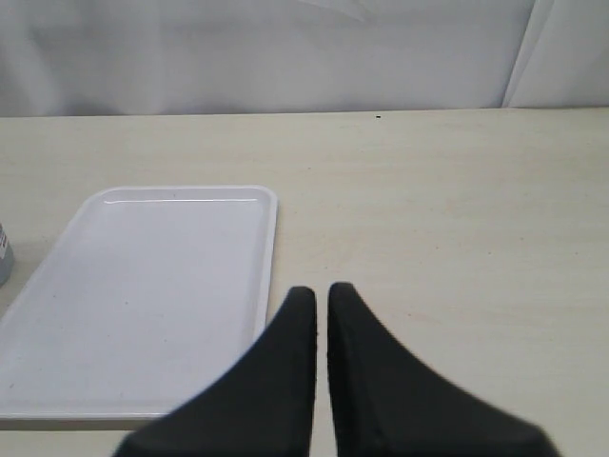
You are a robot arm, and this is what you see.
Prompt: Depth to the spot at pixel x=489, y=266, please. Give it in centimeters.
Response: 41.5 cm, roughly.

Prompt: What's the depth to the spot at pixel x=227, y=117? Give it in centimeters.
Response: 68.7 cm.

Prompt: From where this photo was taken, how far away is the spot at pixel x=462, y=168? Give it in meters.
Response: About 0.558 m from the camera.

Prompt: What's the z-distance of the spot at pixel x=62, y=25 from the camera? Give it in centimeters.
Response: Depth: 63.3 cm.

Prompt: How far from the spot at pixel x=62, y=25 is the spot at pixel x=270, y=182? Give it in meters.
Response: Somewhere around 0.370 m.

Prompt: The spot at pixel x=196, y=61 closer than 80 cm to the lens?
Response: Yes

